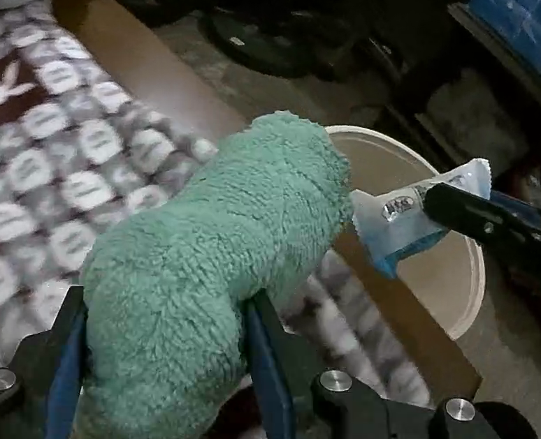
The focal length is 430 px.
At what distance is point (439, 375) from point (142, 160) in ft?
0.722

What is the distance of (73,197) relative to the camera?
8.30 inches

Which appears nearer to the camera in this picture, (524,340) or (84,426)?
(84,426)

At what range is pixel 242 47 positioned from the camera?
1.108 m

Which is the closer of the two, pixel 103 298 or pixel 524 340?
pixel 103 298

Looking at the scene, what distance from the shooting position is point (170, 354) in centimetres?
9.3

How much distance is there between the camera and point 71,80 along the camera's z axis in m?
0.242

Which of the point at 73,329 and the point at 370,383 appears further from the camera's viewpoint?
the point at 370,383

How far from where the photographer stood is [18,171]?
0.204 m

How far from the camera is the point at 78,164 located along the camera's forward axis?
22.2 centimetres

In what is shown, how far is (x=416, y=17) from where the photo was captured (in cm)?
120.9

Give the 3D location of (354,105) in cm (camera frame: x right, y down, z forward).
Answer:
(25.7, -32.6, 122.6)

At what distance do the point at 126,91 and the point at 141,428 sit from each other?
22.9 centimetres

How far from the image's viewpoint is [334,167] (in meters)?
0.151

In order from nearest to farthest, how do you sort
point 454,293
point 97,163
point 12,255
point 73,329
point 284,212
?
point 73,329
point 284,212
point 12,255
point 97,163
point 454,293

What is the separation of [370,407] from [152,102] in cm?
25.3

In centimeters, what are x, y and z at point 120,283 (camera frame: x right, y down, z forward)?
(-3.5, 1.6, 9.8)

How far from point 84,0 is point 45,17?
0.065m

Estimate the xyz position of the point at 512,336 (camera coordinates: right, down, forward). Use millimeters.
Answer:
(648, 301, 968)

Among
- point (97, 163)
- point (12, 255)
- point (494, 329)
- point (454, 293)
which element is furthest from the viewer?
point (494, 329)

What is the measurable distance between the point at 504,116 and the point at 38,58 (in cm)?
103.2

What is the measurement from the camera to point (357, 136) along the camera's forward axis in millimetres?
494
